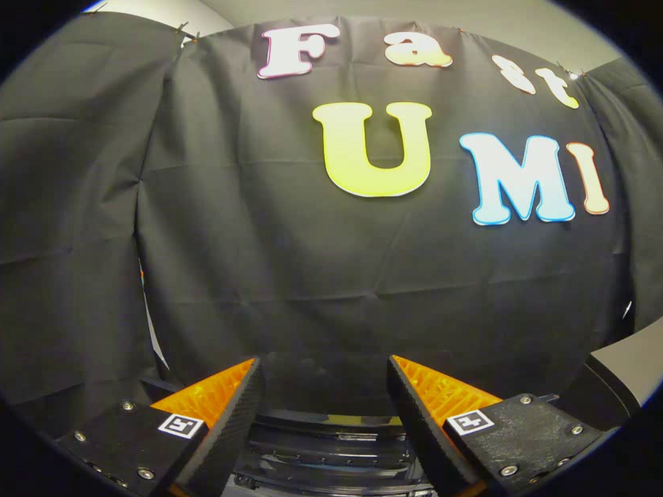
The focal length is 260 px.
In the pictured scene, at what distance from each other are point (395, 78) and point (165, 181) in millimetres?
732

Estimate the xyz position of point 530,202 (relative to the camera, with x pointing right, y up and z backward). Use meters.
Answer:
(0.561, 0.153, -0.568)

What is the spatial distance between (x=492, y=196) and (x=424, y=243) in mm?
251

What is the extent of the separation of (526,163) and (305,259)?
0.703 m

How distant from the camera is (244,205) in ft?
1.978

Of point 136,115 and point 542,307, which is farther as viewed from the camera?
point 542,307

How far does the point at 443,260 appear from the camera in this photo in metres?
0.622

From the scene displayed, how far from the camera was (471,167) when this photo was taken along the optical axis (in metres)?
0.607

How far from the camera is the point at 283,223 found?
0.614 metres

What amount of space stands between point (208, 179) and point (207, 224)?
13.2 cm

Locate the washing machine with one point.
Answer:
(329, 455)

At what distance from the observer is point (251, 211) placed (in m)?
0.606

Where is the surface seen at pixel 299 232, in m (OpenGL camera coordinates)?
(-0.076, 0.044, -0.618)

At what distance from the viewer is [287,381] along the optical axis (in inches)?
24.39

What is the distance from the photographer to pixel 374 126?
62.8 cm

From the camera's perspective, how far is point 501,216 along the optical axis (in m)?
0.594

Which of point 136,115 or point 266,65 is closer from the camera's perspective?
point 136,115
